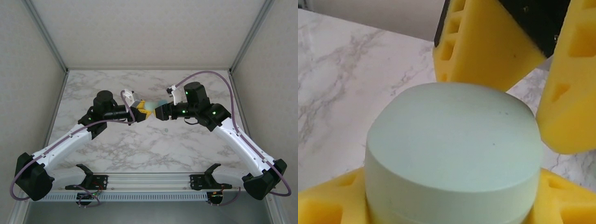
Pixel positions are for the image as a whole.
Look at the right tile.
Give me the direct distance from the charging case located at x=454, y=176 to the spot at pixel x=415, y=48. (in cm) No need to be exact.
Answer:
64 cm
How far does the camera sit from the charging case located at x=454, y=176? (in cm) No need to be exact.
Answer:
6 cm
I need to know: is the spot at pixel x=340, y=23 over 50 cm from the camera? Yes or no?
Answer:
yes
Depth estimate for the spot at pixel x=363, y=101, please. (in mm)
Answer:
537 mm
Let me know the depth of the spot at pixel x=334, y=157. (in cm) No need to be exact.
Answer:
45 cm
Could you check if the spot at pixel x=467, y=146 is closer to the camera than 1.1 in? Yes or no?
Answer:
no
